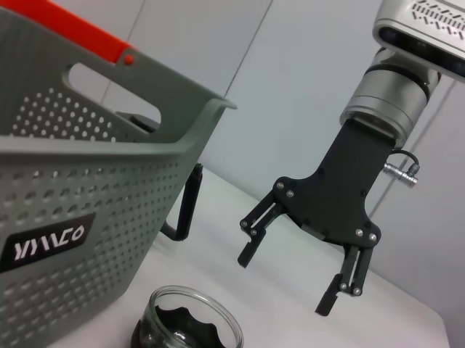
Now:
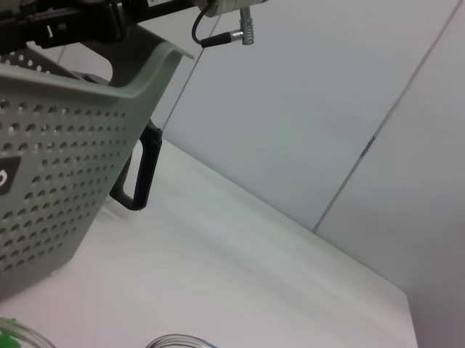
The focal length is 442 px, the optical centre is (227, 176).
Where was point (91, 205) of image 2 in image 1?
[145, 243]
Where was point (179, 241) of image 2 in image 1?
[218, 269]
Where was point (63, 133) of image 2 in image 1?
[129, 187]
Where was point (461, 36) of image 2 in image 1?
out of view
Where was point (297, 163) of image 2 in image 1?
hidden
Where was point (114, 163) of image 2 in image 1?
[166, 205]
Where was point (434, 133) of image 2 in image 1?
out of view
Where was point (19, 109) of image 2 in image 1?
[97, 174]
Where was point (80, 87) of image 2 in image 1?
[146, 151]
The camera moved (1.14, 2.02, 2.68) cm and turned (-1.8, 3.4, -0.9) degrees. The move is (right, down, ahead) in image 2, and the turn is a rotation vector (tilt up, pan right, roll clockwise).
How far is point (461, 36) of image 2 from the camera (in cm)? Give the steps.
Same point in image 1: out of view, so can't triangulate
Depth ≈ 76.1 cm
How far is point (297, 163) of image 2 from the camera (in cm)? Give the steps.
Same point in image 1: hidden, so can't triangulate
Depth ≈ 87.2 cm
